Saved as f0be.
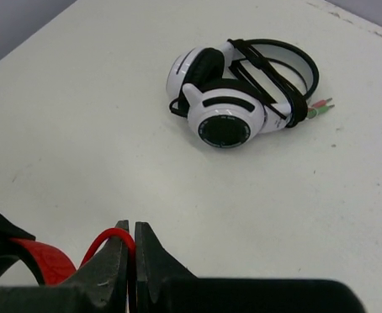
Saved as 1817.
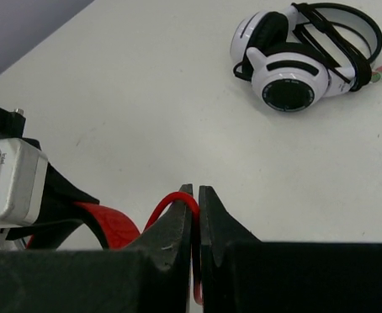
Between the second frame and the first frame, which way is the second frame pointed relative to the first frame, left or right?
Left.
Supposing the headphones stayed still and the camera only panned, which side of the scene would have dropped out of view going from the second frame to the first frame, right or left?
Left.
